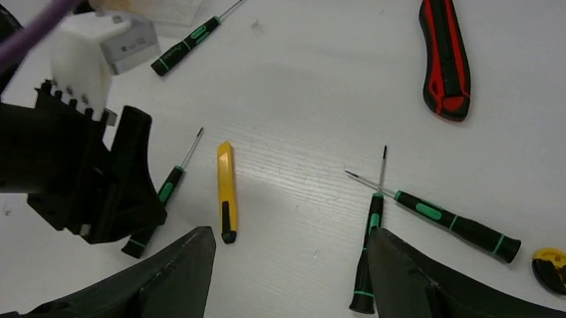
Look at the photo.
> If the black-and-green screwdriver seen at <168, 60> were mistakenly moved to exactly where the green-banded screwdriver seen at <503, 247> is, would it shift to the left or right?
right
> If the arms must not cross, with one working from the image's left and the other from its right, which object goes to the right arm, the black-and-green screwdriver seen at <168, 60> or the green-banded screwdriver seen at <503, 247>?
the green-banded screwdriver
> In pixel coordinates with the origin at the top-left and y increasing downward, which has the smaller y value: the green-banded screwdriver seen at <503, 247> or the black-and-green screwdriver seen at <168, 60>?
the black-and-green screwdriver
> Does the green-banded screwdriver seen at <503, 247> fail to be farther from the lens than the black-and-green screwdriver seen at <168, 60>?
yes
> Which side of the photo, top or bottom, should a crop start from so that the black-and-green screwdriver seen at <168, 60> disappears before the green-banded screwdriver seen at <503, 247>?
top
